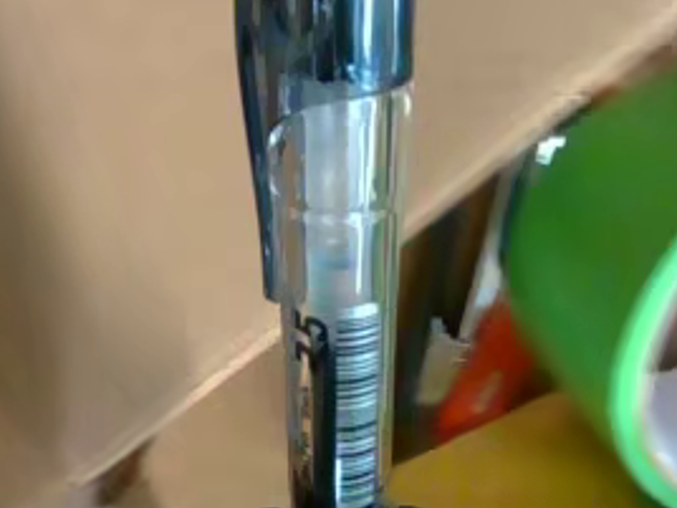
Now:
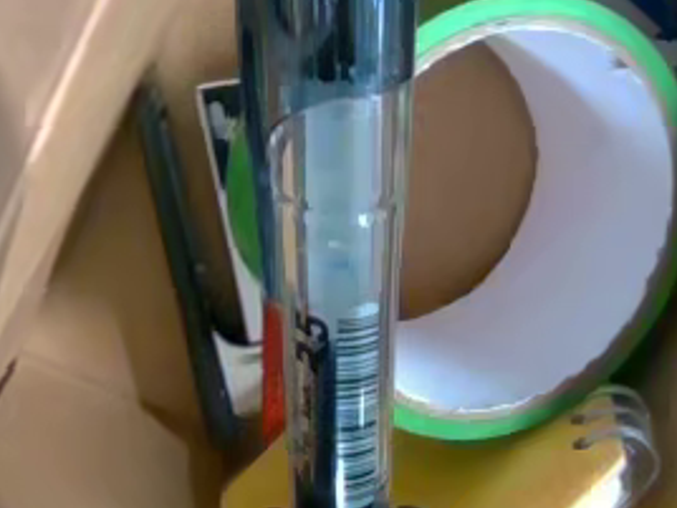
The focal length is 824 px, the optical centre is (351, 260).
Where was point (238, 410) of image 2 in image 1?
[420, 398]
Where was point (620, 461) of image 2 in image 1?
out of view
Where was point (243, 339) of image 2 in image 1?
[455, 331]
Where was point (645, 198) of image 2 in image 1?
out of view
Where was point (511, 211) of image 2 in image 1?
out of view
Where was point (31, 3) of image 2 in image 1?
out of view
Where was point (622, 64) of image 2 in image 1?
out of view
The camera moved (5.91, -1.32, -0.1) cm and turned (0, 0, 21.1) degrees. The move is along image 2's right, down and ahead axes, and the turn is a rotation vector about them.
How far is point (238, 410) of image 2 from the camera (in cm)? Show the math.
Same point in image 1: (420, 398)
Lens distortion: small
Without the rotation = (420, 398) rotated by (0, 0, -21.1) degrees = (465, 364)
Parallax in x = 465 − 238 = 227 px
Pixels from centre = 465 − 351 = 114 px
Depth = (focal length × move right − pixels from centre × move ahead) / parallax = (824 × 5.91 − 114 × (-0.1)) / 227 = (4869.84 − (-11.4)) / 227 = 4881.24 / 227 = 21.5 cm
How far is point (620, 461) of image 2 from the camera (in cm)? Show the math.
Same point in image 1: out of view, so can't triangulate
Depth by eye ≈ 16.1 cm
